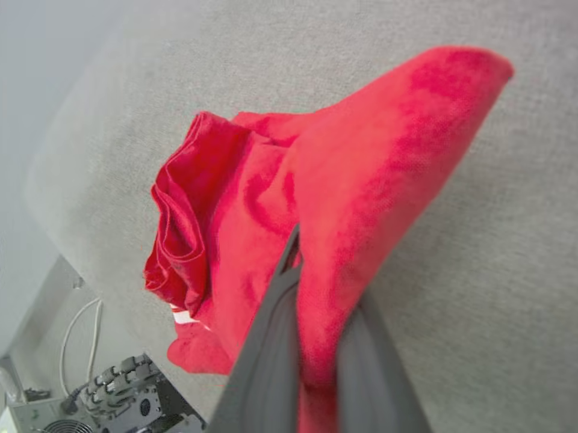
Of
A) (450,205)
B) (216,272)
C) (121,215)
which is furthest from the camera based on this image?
(121,215)

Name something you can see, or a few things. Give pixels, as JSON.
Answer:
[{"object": "red cloth", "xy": [315, 198]}, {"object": "fan", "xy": [99, 403]}]

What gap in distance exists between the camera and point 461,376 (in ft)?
0.43

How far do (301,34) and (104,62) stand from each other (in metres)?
0.39

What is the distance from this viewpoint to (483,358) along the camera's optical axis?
0.424 ft

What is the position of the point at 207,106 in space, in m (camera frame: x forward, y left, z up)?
(0.288, 0.079, 0.107)

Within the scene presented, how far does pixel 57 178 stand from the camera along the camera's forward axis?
1.387ft

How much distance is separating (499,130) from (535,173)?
0.102 ft

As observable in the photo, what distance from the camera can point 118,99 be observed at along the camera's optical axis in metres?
0.39

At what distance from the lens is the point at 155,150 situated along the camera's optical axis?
31.0cm

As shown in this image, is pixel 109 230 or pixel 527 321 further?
pixel 109 230

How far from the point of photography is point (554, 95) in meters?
0.14

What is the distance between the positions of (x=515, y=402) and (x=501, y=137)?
132mm

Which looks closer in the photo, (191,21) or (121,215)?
(121,215)

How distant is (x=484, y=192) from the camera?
146 millimetres

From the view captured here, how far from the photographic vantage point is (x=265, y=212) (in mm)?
168

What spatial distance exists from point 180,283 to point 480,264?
17.1 centimetres

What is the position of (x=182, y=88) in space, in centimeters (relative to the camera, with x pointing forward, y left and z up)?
(32.2, 11.5, 13.9)
